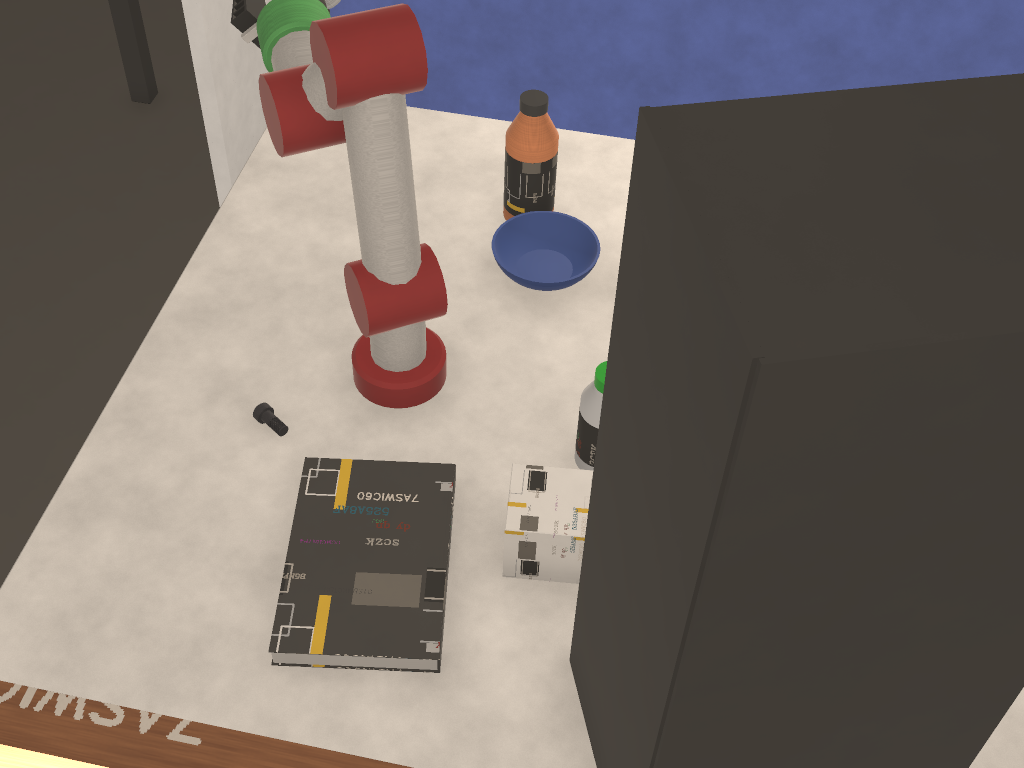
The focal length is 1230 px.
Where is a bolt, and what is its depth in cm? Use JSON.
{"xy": [269, 418], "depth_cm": 115.5}
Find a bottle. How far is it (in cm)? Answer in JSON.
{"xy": [530, 158], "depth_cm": 130.0}
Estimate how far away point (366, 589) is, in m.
1.024
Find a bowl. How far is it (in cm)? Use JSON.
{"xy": [545, 250], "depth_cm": 134.4}
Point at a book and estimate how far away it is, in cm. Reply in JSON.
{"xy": [366, 567], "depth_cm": 103.8}
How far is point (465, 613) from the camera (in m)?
1.036
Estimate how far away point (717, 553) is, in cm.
59.3
